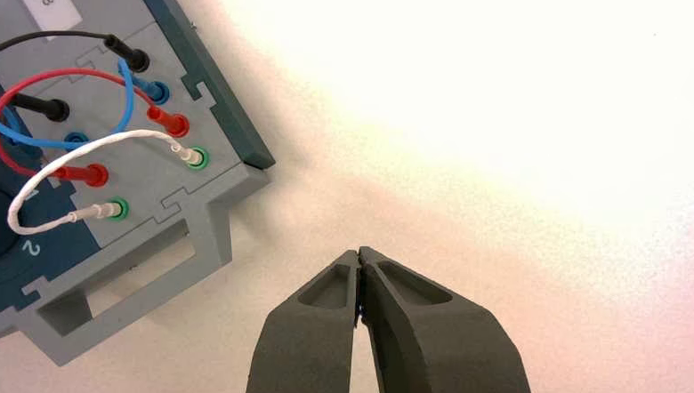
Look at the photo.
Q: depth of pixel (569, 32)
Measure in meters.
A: Roughly 0.317 meters.
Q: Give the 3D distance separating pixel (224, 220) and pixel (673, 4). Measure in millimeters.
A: 394 millimeters or so.
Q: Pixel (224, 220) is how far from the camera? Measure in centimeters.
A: That's 24.2 centimeters.
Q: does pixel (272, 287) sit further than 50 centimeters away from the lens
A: nope
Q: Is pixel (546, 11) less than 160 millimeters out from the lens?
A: nope
